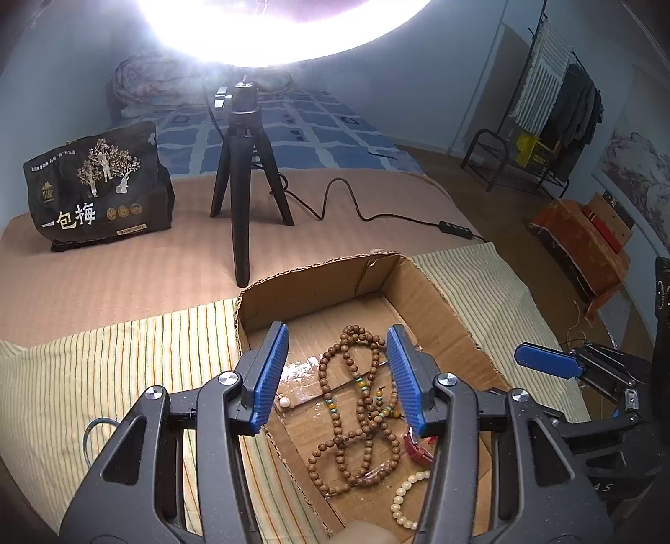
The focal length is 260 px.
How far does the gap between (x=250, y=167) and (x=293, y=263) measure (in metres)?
0.123

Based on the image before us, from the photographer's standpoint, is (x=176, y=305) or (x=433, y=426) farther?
(x=176, y=305)

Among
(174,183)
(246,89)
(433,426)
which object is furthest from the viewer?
(174,183)

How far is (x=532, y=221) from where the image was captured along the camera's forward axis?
127.1cm

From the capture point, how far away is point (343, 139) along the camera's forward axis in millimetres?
652

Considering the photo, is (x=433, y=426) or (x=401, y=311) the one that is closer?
(x=433, y=426)

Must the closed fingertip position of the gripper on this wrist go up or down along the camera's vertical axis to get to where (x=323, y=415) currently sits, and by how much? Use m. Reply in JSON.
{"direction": "down", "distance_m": 0.087}

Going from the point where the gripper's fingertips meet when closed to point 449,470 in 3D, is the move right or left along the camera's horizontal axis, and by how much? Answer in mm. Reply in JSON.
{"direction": "right", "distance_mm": 26}

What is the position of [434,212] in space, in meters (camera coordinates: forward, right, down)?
(0.453, 0.185, -0.097)

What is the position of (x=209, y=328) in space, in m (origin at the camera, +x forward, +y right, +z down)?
(0.216, -0.118, 0.060)

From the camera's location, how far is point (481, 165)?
1.848 meters

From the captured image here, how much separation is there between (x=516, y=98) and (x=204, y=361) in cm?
199.8

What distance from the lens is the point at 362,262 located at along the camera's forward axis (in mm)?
235

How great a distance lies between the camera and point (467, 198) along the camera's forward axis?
1.337 meters

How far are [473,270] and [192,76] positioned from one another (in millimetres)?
1007

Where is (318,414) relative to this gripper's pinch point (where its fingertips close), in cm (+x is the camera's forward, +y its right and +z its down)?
(5.2, -1.4, 8.6)

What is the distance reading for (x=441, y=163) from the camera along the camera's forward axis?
1.637 meters

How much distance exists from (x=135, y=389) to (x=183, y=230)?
21.1 cm

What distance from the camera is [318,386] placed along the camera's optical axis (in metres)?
0.196

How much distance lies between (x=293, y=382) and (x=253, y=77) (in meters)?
0.264

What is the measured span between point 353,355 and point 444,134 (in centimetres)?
199.5

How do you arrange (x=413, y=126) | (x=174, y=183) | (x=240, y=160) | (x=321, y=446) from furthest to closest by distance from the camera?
(x=413, y=126)
(x=174, y=183)
(x=240, y=160)
(x=321, y=446)

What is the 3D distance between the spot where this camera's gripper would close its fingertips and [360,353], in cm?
10.7

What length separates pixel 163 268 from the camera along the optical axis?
0.821 feet

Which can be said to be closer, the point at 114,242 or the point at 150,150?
the point at 150,150

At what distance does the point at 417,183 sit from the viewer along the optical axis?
51.9 cm

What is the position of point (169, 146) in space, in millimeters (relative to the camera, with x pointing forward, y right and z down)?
(471, -391, -278)
